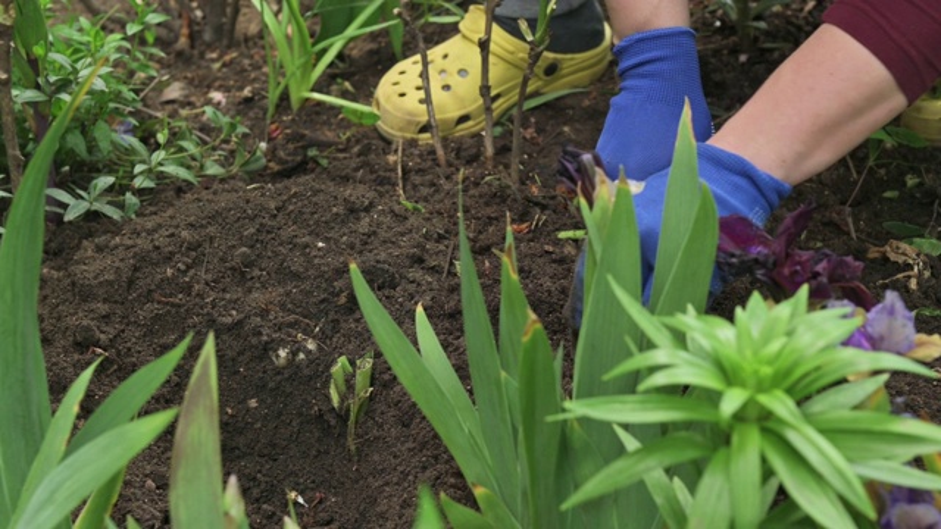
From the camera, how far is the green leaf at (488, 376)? 1.33 metres.
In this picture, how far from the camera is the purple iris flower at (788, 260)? 1.28 metres.
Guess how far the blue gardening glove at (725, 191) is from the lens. 1.57 metres.
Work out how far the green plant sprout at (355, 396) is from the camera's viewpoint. 1.59 metres.
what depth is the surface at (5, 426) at 1.26 metres.
